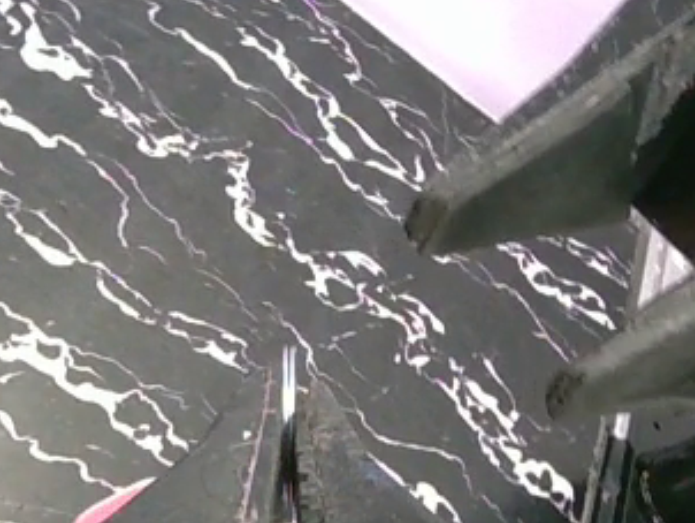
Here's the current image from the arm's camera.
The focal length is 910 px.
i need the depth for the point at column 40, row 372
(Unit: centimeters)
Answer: Approximately 40.8 cm.
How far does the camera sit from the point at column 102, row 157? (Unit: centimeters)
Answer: Approximately 49.1 cm.
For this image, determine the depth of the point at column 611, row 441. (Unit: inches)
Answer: Approximately 23.3 in.
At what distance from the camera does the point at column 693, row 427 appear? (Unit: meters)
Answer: Approximately 0.594 m.
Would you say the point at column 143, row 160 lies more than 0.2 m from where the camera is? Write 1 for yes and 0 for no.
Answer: 1
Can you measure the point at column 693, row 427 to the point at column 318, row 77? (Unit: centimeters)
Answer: Approximately 34.1 cm.
